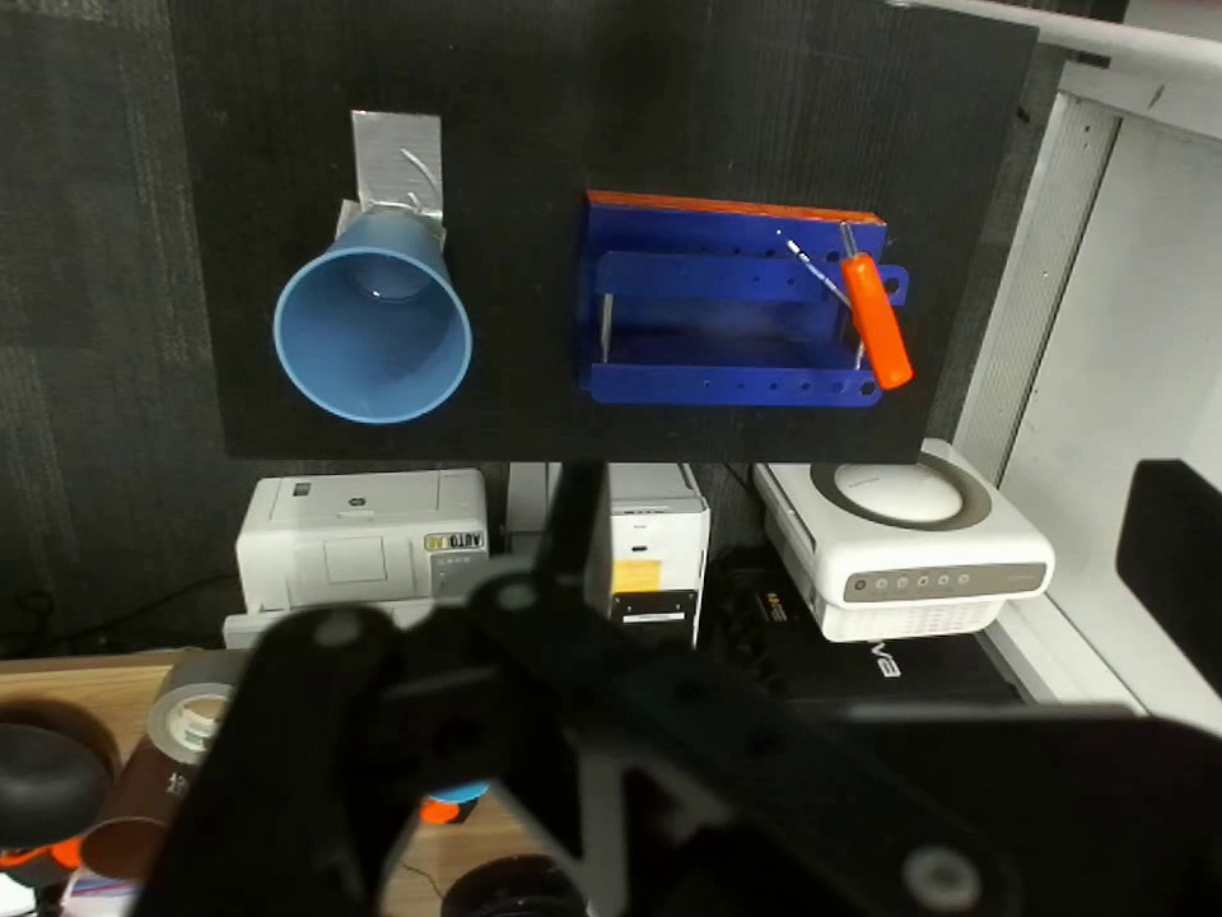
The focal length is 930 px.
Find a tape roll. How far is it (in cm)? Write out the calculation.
Pixel: (196, 689)
Edge pixels: (167, 755), (213, 651)
Span in pixels = sqrt((213 - 167)^2 + (755 - 651)^2) = 114 px
Real span ≈ 10.9 cm
Distance = focal length * real span / span in pixels = 930 * 10.9 / 114 = 88.9 cm
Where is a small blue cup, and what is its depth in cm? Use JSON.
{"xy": [372, 326], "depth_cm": 52.0}
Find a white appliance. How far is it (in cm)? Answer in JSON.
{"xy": [365, 539], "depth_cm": 145.8}
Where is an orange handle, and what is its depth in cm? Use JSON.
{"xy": [863, 284], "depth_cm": 44.8}
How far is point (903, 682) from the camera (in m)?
1.54
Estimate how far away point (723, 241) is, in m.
0.55
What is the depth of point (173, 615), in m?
1.62
